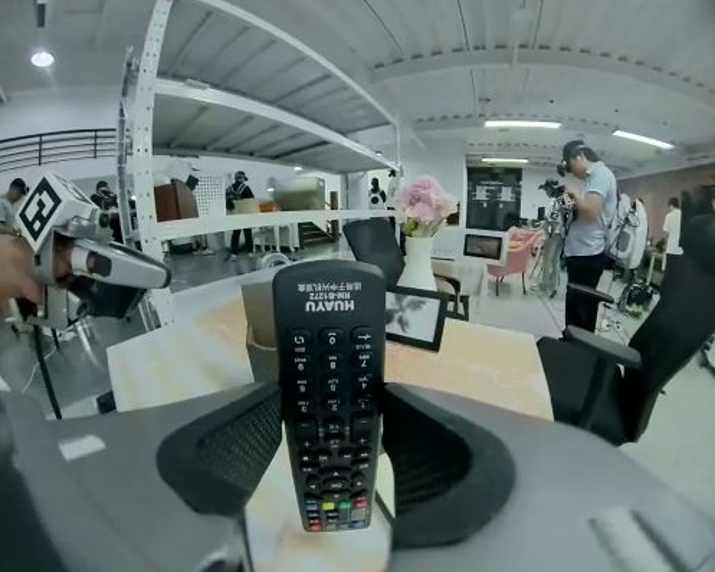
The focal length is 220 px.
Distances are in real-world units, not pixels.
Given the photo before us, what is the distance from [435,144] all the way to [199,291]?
552.2cm

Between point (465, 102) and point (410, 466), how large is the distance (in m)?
4.40

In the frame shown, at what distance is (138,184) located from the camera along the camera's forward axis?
1.175 feet

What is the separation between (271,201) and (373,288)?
141.3cm

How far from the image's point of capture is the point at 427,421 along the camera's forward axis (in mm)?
66

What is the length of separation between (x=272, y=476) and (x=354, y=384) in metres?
0.20

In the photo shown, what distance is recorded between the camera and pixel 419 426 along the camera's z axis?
0.07m

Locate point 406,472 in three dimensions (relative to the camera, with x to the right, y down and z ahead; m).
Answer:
(0.022, 0.077, 0.075)

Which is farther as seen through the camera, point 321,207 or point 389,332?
point 321,207

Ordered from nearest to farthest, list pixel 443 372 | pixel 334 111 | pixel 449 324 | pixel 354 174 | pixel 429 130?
pixel 443 372, pixel 449 324, pixel 334 111, pixel 354 174, pixel 429 130

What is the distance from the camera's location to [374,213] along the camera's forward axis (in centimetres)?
157.8

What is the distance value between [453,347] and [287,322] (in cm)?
40.9

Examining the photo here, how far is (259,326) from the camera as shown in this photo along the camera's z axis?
301mm

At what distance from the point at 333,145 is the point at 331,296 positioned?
1.35 meters

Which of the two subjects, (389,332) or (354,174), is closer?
(389,332)

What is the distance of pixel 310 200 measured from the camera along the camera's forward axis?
1.39m

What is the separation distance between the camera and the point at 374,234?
1.17 metres

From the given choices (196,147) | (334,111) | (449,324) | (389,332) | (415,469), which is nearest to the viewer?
(415,469)

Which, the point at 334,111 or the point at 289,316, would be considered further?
the point at 334,111

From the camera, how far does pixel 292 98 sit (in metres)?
1.16

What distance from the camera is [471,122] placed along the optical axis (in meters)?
3.27

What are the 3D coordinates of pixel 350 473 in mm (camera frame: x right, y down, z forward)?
(-2, 102, 98)

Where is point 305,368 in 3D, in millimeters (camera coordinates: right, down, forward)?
(-23, 38, 93)
